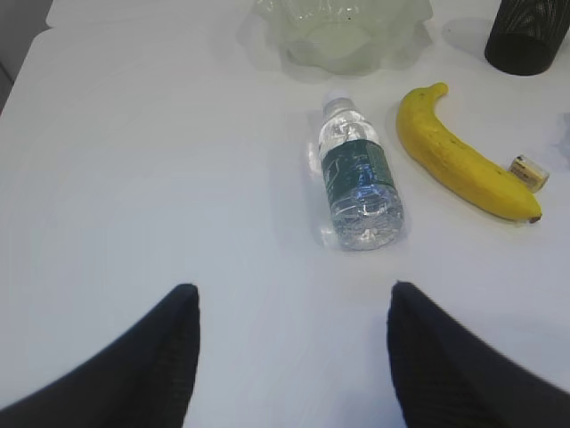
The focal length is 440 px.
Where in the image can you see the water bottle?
(359, 174)

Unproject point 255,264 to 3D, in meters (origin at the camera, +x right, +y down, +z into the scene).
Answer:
(-0.027, 0.057, 0.387)

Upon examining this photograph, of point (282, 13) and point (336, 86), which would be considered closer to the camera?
point (336, 86)

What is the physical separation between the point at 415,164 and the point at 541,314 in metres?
0.175

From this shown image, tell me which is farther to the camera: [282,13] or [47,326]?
[282,13]

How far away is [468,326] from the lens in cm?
34.3

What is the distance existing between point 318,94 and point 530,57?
24.5cm

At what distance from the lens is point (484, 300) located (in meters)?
0.355

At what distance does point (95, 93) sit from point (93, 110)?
3.2 cm

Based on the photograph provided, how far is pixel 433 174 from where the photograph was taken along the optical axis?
1.403ft

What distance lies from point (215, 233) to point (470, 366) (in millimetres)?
345

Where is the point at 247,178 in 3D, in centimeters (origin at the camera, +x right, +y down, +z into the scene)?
(-3.9, -2.2, 44.9)

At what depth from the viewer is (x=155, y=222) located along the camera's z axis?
1.380 ft

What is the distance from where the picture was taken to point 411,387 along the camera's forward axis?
0.102 meters

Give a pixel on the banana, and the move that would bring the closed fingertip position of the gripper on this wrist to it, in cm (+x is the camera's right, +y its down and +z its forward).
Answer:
(464, 158), offset (16.0, -6.9, 28.0)

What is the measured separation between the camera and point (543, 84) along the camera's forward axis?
20.25 inches

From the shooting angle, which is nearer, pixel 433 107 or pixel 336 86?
pixel 433 107

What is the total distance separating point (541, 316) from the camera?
34.4 cm

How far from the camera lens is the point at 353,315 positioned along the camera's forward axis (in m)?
0.353
